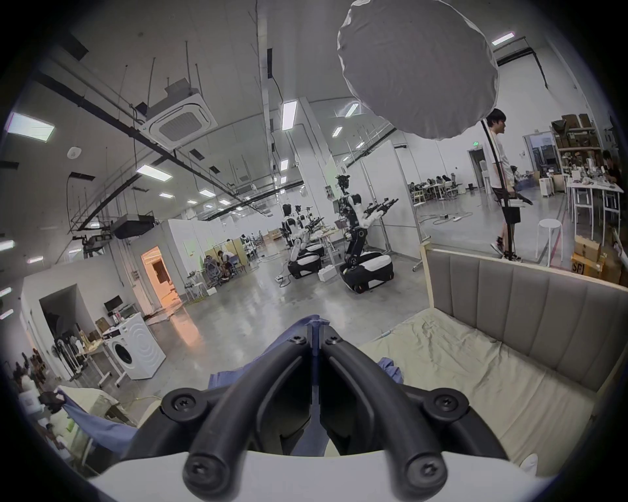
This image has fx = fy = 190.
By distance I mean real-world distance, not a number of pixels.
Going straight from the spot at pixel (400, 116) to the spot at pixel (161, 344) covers 15 ft.
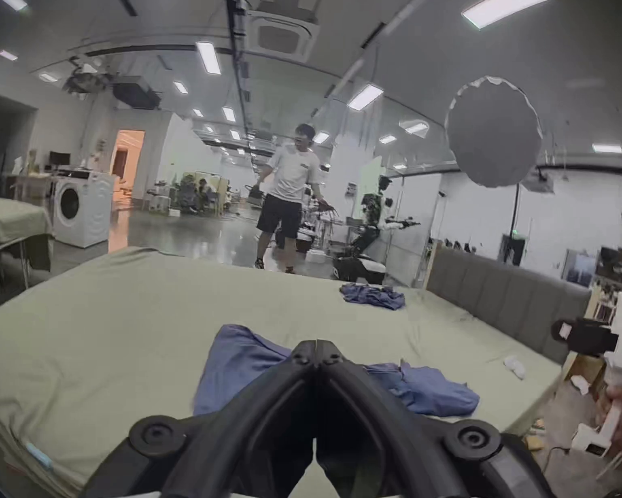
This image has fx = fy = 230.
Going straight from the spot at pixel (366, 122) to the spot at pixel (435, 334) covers 23 ft.
